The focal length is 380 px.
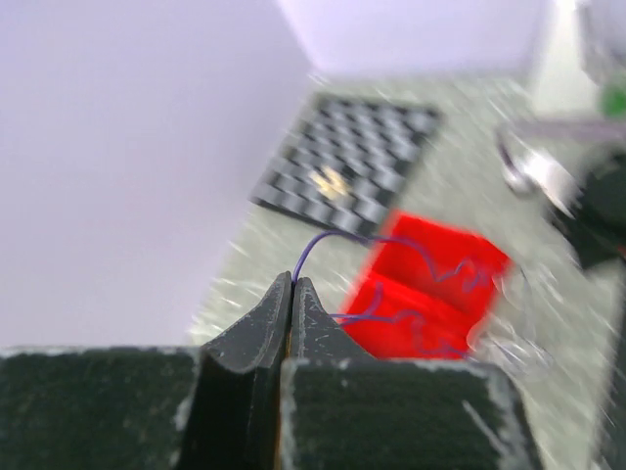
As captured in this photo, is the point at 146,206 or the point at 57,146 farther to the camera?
the point at 146,206

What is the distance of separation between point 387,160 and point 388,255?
22.5 cm

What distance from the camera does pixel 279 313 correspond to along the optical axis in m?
0.100

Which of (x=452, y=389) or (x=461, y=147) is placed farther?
(x=461, y=147)

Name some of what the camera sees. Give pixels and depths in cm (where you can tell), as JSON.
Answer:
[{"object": "thin dark purple cable", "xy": [328, 233]}, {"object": "red bin", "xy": [430, 284], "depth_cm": 62.6}]

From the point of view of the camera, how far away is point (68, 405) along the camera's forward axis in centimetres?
3.1

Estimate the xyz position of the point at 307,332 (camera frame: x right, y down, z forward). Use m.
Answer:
(-0.001, 0.022, 0.088)

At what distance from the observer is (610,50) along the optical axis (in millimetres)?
669

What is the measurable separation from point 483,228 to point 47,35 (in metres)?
0.708

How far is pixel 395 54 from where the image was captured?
0.862 meters

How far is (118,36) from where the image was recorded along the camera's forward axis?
0.607 meters

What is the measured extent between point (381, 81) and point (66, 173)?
68.3cm

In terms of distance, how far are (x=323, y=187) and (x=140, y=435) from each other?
2.447 ft

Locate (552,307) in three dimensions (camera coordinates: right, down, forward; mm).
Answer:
(338, 99, 534)

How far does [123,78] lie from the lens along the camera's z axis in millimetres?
625

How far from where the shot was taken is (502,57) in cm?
76.2

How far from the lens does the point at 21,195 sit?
1.780ft

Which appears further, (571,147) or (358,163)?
(358,163)
